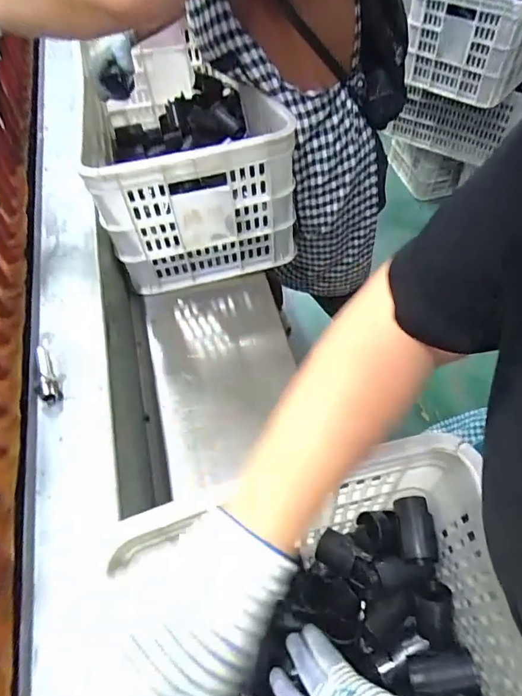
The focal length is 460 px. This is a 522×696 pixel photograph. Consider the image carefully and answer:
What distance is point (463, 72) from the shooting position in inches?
50.66

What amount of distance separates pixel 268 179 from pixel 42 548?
1.983 feet

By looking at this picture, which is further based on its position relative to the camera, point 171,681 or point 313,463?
point 313,463

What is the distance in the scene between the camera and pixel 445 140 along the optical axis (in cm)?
166.4

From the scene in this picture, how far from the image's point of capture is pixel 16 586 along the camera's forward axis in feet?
1.501

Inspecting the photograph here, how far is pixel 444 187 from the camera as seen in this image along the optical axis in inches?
72.10

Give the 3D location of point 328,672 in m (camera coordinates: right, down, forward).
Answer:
(0.066, 0.314, 0.445)

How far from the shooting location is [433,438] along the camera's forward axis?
1.387 feet

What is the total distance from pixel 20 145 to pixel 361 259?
71.3 cm

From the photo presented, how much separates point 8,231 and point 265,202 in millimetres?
399

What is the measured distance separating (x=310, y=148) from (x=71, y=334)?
0.502m

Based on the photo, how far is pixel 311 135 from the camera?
30.75 inches

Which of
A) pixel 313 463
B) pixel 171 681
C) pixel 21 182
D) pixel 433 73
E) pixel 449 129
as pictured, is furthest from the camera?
pixel 449 129

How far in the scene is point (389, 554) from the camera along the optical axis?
52.2cm

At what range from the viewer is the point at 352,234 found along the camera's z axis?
98.0 cm

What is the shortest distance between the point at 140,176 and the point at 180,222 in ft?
0.354

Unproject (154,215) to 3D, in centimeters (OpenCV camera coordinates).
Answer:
(-17.2, -21.4, 75.0)

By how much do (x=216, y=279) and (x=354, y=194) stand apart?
318 millimetres

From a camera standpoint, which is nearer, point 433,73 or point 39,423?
point 39,423

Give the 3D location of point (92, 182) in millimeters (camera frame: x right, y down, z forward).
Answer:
(-243, -239, 673)

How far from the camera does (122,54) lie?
0.828 metres

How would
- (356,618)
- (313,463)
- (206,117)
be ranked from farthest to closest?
(206,117) > (356,618) > (313,463)

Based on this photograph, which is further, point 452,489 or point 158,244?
point 158,244
